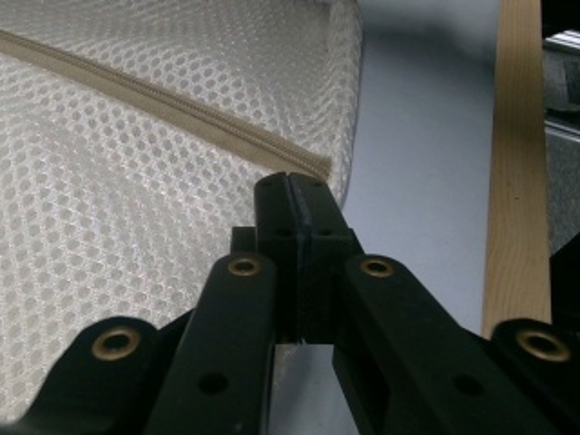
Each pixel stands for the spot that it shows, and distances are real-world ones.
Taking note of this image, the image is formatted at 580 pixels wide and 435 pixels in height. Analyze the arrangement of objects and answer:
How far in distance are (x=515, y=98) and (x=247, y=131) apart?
14.3 cm

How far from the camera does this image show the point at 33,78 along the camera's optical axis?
0.112 metres

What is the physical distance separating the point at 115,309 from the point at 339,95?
95 mm

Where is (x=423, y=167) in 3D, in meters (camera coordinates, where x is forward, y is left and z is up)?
(0.134, -0.044, 0.017)

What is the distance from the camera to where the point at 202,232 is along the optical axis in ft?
0.322

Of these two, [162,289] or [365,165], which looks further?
[365,165]

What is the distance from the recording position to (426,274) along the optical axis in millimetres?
115

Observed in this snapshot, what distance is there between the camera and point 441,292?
0.113m

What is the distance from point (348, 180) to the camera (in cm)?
12.5

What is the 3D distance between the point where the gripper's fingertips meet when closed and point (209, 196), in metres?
0.026

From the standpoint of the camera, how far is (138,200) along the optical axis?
0.101m

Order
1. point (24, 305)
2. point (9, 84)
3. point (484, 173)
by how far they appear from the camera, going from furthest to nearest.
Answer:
point (484, 173), point (9, 84), point (24, 305)

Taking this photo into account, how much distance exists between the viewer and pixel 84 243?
93mm

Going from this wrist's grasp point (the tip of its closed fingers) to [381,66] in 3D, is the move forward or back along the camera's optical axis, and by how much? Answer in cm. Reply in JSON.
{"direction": "forward", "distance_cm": 4.4}

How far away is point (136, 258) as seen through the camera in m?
0.094

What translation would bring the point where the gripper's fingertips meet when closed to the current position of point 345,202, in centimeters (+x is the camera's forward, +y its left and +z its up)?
(0.9, -1.5, 0.7)

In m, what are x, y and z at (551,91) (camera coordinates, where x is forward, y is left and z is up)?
(1.391, -0.883, 0.427)

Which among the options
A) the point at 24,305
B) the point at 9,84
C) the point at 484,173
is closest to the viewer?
the point at 24,305

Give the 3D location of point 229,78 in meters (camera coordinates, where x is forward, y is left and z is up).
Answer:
(0.126, 0.020, 0.045)

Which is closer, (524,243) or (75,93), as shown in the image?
(75,93)

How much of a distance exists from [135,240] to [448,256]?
8.8 centimetres

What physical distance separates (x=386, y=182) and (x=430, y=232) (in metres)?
0.021

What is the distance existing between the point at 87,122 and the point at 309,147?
6.4 cm

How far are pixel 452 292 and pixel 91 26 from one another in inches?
5.78

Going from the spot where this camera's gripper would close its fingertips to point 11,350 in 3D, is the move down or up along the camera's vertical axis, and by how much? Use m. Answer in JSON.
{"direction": "down", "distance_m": 0.027}

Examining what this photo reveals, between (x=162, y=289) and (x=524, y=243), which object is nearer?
(x=162, y=289)

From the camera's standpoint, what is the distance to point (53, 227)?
0.308 ft
